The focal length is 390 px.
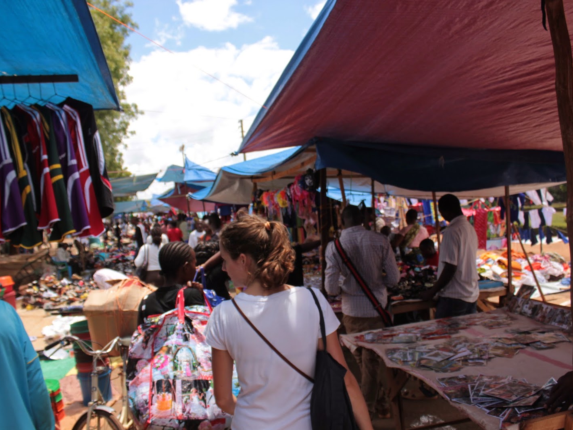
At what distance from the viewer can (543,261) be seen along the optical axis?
9949 millimetres

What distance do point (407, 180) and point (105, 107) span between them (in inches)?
127

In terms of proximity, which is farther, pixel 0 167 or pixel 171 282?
pixel 171 282

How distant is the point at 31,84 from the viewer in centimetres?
245

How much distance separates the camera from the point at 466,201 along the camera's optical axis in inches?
471

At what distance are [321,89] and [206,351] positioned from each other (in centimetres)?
191

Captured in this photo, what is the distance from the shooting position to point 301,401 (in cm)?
150

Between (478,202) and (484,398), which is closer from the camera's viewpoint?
(484,398)

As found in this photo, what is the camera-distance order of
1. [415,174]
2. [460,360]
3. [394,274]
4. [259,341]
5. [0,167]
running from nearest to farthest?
[259,341]
[0,167]
[460,360]
[394,274]
[415,174]

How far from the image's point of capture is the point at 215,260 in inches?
163

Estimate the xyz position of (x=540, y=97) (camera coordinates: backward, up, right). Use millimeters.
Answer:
(-3072, 946, 2043)

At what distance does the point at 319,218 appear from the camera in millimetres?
4955

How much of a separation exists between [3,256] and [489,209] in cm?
2385

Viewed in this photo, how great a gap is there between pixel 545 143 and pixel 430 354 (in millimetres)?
3309

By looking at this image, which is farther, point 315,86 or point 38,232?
point 315,86

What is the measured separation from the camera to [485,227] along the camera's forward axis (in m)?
12.7

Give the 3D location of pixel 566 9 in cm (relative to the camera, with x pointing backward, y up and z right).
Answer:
(-188, 101, 138)

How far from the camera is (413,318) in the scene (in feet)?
17.4

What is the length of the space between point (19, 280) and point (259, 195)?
9537mm

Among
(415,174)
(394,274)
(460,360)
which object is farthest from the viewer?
(415,174)

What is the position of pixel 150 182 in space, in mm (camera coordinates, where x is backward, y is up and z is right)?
(-14236, 1192, -4923)

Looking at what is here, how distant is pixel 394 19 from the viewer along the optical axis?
76.6 inches

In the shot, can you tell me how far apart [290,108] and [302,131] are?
0.83 metres
